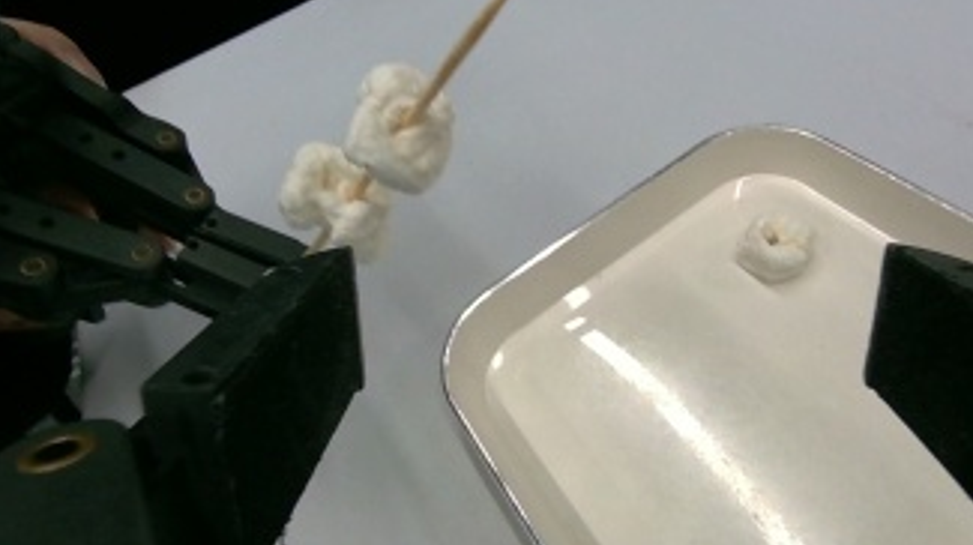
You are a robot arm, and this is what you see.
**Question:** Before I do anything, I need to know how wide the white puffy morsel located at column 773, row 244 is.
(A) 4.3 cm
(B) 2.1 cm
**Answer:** (B)

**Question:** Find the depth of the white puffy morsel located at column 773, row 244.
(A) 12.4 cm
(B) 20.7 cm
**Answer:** (B)

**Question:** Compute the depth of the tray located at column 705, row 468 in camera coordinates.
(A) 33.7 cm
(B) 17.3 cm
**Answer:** (B)

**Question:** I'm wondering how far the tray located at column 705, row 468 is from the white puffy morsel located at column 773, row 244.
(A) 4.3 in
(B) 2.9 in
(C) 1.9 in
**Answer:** (B)

